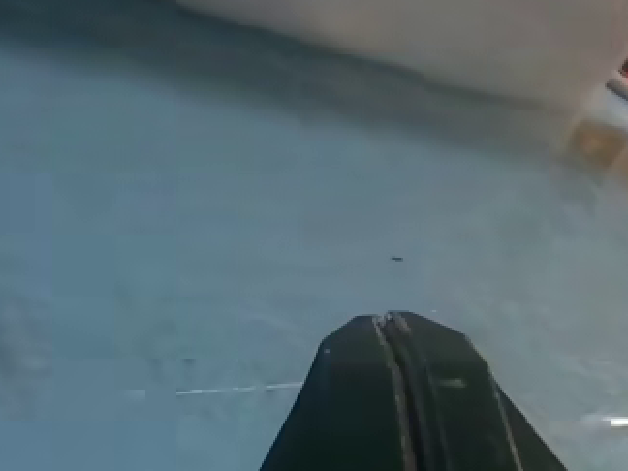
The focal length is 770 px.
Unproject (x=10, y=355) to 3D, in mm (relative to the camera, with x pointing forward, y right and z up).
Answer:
(221, -89, -36)

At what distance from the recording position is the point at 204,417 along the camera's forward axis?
0.768ft

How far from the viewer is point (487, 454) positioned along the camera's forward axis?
69 mm

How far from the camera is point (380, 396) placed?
7.6cm

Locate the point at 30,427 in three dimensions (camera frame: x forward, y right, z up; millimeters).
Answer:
(202, -77, -52)

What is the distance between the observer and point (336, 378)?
79mm

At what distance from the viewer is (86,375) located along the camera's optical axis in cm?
22.8

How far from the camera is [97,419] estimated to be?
214mm

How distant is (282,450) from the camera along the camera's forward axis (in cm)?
7.5

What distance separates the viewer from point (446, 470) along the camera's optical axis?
6.7 cm

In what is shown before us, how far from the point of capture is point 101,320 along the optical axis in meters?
0.252
